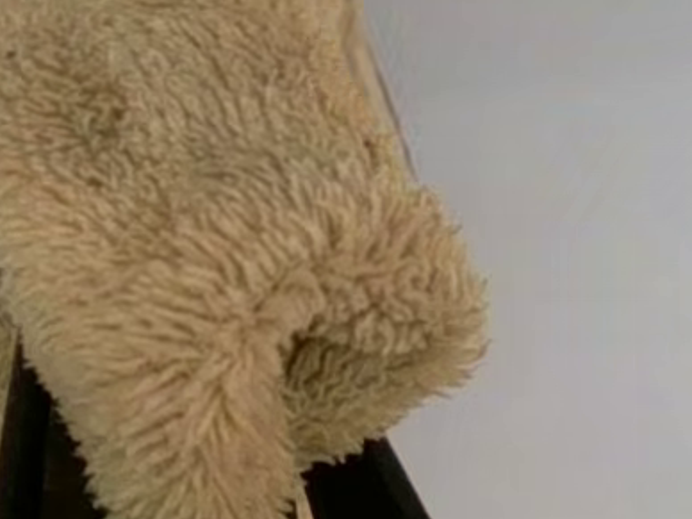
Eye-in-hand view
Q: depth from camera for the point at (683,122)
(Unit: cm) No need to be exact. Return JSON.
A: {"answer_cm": 31}
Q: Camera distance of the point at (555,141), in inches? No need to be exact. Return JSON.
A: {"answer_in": 12}
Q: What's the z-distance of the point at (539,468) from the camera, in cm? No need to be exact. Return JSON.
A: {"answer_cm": 30}
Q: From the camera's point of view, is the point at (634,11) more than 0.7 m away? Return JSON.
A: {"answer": false}
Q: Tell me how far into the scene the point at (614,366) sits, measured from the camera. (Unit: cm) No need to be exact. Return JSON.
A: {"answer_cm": 30}
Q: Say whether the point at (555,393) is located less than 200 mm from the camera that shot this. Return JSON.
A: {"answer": false}
